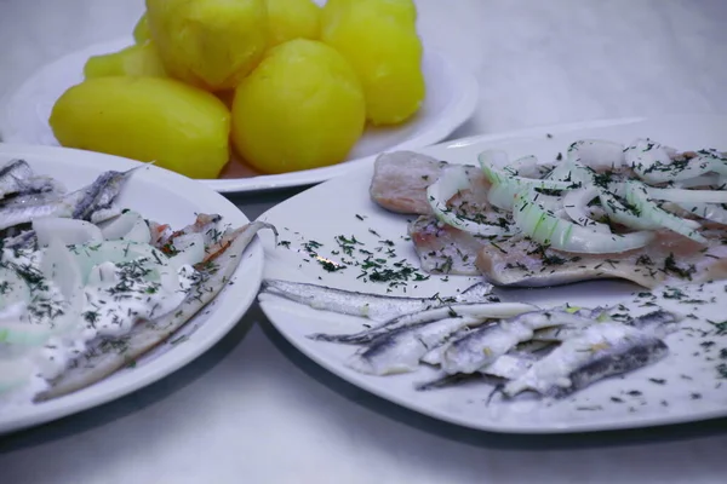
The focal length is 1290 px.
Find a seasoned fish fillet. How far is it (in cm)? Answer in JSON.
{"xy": [414, 182], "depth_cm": 64.9}
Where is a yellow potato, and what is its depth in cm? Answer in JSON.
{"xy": [146, 122], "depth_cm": 67.5}
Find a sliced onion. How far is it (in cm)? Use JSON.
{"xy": [570, 230], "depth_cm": 58.9}
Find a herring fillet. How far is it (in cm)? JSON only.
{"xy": [154, 328], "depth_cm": 51.7}
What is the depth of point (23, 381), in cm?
48.3
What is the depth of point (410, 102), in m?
0.75
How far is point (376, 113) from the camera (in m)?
0.76
